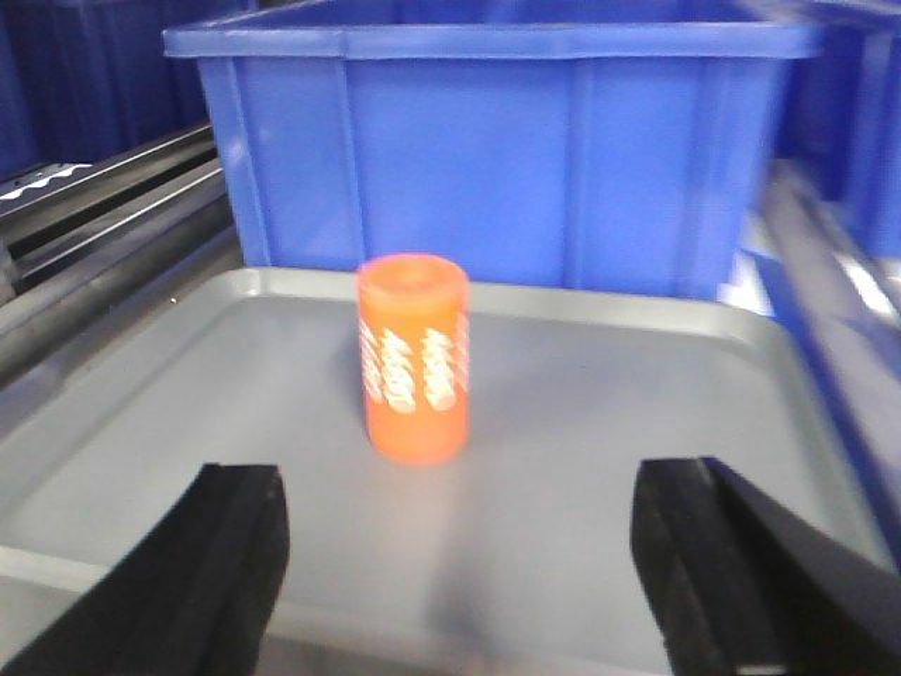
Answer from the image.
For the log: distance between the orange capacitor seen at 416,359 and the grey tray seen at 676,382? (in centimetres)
15.3 centimetres or so.
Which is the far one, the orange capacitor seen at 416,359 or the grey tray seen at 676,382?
Probably the grey tray.
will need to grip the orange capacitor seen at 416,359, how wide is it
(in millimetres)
Looks like 47 millimetres.
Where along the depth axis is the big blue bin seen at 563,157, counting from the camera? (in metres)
It's roughly 0.404 metres from the lens.
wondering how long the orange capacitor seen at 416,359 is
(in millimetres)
close to 94 millimetres
